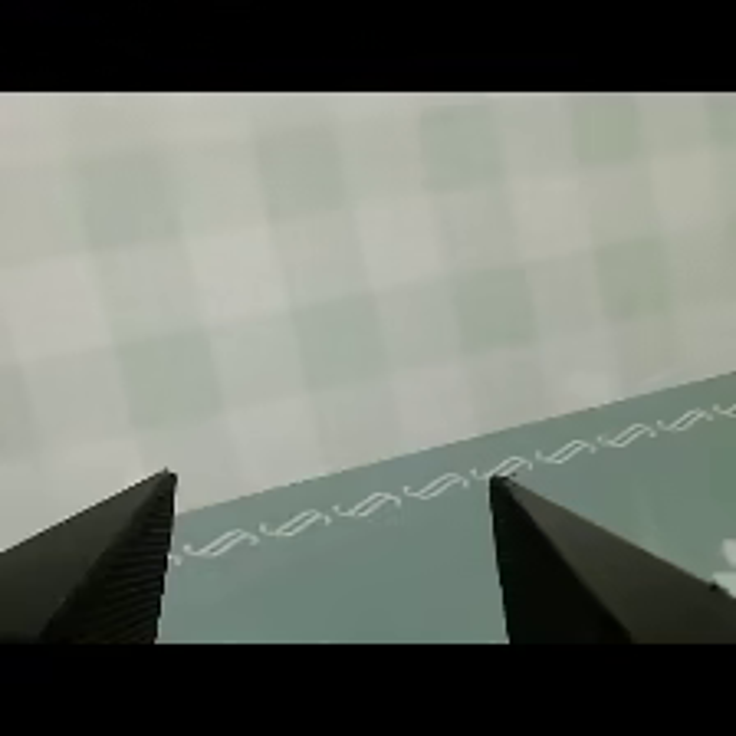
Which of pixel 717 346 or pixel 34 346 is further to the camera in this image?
pixel 717 346

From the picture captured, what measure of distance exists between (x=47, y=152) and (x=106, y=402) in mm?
107

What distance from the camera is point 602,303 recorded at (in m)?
0.39

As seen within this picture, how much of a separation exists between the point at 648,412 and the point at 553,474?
0.06 m

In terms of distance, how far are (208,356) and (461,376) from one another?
12.0 cm

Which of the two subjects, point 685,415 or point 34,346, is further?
point 685,415

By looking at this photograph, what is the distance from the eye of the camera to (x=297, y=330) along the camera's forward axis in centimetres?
35.7

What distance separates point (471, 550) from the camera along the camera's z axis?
38.0cm

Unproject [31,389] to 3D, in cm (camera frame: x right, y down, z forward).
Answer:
(-13.0, 0.4, 33.0)

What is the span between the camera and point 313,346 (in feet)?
1.18

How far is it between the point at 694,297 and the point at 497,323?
11.1 cm

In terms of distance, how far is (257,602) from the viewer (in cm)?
35.7

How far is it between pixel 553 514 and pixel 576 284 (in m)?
0.31

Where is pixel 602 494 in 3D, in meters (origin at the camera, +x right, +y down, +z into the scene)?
(0.131, 0.057, 0.397)

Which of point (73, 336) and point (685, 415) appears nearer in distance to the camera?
point (73, 336)

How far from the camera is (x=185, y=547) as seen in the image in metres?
0.35

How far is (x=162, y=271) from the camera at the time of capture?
0.34m

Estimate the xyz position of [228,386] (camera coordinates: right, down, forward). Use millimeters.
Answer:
(-51, 2, 350)

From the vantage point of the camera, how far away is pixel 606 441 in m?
0.40

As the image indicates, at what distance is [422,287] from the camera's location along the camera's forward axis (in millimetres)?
371

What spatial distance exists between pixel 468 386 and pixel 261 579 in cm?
13.2
